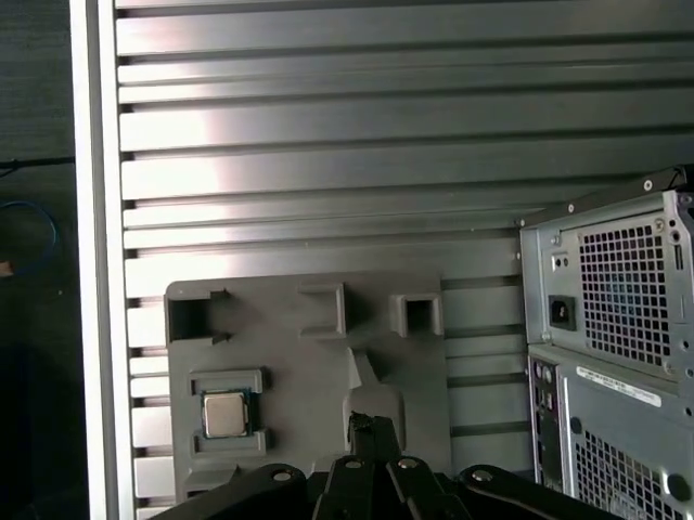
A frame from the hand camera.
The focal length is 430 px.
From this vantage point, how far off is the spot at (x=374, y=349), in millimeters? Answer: 340 millimeters
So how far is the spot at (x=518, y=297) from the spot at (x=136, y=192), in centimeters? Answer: 32.4 centimeters
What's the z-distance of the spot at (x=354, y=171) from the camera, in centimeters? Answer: 35.0 centimeters
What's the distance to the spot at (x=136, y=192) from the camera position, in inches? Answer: 13.6 inches
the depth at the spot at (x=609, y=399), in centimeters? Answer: 23.9 centimeters
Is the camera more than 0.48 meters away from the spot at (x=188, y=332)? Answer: no
